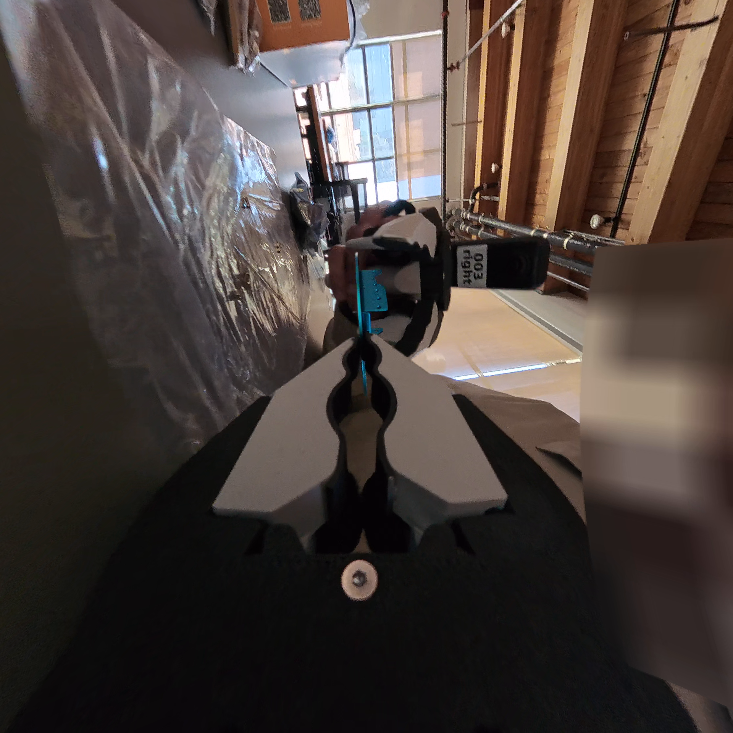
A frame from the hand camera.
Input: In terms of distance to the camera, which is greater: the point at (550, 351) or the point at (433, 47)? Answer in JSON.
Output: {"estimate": "point at (433, 47)"}
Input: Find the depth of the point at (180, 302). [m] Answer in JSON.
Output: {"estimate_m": 0.10}
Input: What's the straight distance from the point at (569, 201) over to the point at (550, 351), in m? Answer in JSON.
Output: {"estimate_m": 1.77}
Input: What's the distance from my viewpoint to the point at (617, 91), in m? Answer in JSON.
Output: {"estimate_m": 2.80}
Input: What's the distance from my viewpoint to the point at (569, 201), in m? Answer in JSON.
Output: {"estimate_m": 3.31}
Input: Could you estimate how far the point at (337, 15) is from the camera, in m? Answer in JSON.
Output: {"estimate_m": 0.25}
